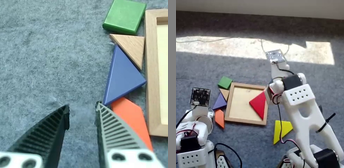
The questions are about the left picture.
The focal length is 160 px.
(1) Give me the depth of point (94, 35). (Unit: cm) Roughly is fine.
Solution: Approximately 17 centimeters.
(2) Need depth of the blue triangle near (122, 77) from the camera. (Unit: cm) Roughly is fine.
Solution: About 14 centimeters.
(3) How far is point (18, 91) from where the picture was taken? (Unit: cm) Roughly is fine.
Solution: Maybe 17 centimeters.
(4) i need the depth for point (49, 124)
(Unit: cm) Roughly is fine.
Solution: The camera is 10 centimeters from point (49, 124).
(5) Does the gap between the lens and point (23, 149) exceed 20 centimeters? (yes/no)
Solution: no
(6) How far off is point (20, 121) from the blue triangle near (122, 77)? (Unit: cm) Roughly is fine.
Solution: Around 11 centimeters.
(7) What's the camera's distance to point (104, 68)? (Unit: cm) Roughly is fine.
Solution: 16 centimeters.
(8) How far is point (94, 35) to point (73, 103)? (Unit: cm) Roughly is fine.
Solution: That's roughly 8 centimeters.
